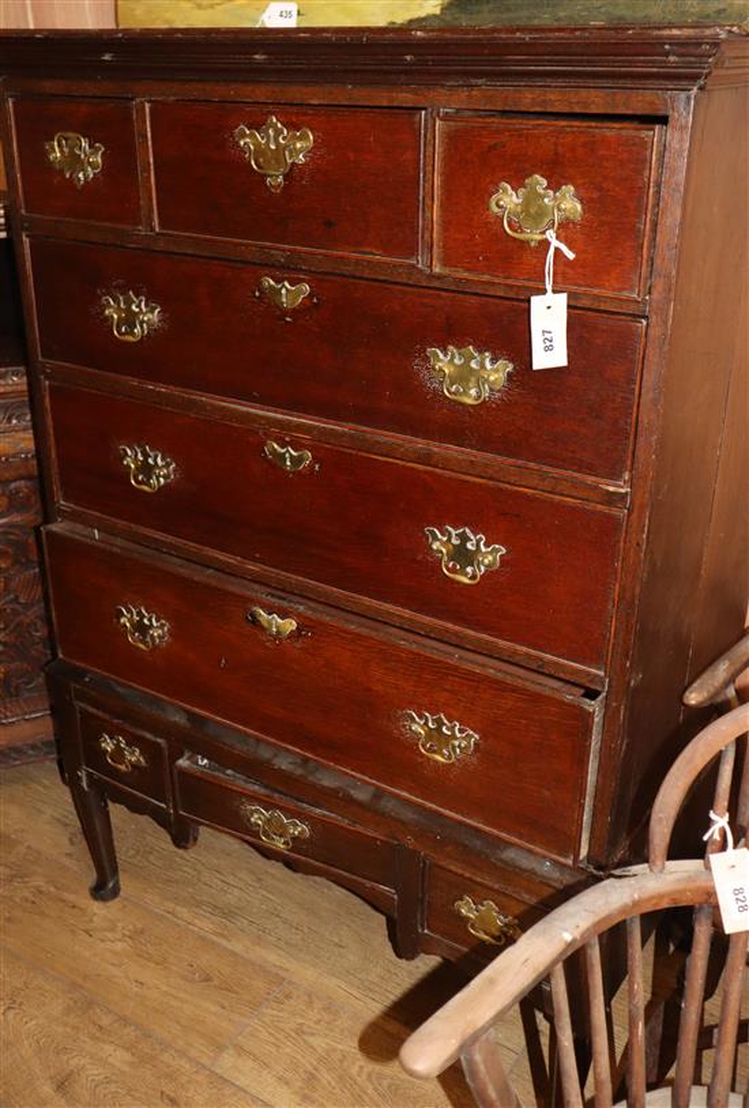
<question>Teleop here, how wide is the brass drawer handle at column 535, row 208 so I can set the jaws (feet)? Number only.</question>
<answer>0.4</answer>
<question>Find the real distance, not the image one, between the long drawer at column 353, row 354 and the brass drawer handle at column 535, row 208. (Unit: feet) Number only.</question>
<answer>1.2</answer>
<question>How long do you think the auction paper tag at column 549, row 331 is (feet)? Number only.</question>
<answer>0.3</answer>
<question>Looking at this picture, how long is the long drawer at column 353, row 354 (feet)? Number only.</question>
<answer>2.6</answer>
